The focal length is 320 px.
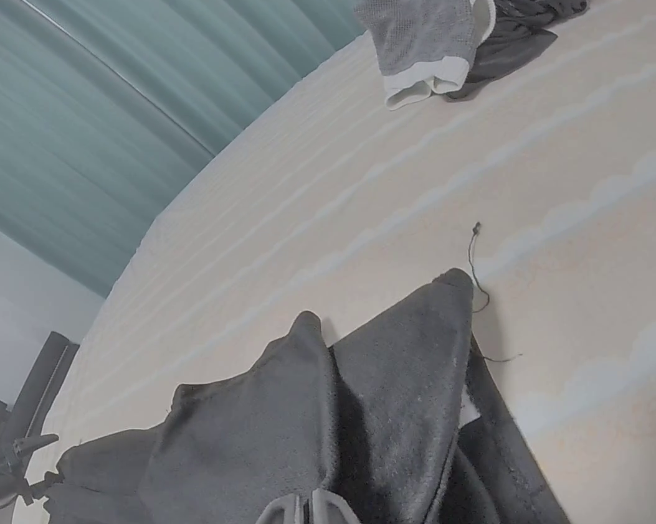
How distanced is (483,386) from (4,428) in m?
2.564

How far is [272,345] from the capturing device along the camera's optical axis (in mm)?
204

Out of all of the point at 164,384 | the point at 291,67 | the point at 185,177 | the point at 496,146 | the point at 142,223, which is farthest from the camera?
the point at 142,223

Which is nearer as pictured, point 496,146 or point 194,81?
point 496,146

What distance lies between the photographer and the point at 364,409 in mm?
123

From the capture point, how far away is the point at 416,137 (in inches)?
11.17

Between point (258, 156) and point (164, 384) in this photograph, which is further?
point (258, 156)

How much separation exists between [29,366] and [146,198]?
1.476 metres

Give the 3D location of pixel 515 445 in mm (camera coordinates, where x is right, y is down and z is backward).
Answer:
(68, 61, -94)

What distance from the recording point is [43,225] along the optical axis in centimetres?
178.0

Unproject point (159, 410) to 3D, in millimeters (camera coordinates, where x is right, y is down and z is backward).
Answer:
(-167, 142, -269)

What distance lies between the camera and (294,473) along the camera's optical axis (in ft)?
0.377

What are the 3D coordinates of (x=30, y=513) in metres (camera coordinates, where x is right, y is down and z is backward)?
(-0.615, 0.483, -0.362)

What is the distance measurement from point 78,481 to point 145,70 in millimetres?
1689

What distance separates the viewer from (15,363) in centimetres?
155.8

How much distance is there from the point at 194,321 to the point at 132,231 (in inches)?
76.53

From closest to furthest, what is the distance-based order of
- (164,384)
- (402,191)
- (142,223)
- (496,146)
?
(496,146) → (402,191) → (164,384) → (142,223)

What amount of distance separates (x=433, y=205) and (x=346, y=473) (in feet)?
0.546

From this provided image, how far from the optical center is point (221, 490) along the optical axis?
0.420 feet

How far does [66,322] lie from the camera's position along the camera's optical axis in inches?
76.07

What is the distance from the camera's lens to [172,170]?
5.492 ft

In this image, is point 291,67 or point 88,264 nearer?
point 291,67

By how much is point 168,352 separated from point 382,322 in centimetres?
29.4
